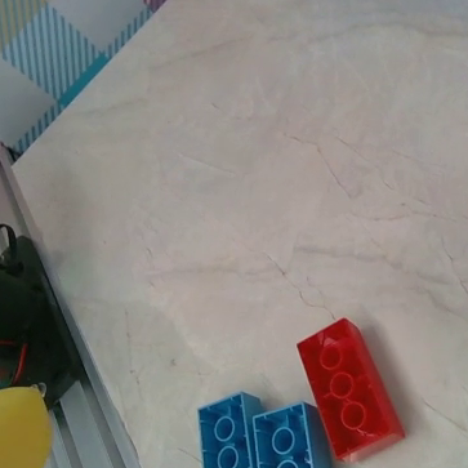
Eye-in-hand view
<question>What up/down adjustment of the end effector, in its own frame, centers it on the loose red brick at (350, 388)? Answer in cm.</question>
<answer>Down by 11.9 centimetres.</answer>
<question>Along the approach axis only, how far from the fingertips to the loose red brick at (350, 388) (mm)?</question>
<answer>About 127 millimetres.</answer>
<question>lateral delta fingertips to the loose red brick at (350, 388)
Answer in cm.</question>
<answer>Right by 2.8 centimetres.</answer>
